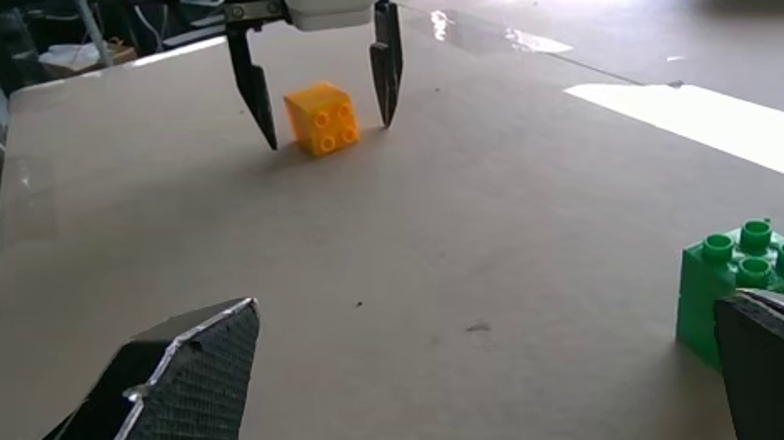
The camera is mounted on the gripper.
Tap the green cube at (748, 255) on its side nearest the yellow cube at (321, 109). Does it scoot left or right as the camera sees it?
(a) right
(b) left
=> a
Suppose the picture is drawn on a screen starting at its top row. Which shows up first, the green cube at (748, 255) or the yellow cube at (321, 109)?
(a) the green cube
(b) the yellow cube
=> b
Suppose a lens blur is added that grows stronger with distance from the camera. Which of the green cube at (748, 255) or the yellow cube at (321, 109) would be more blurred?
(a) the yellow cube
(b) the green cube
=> a
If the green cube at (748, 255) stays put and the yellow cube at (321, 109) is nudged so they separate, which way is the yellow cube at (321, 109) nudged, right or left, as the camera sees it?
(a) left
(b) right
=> a
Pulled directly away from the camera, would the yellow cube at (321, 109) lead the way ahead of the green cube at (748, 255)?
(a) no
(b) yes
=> b
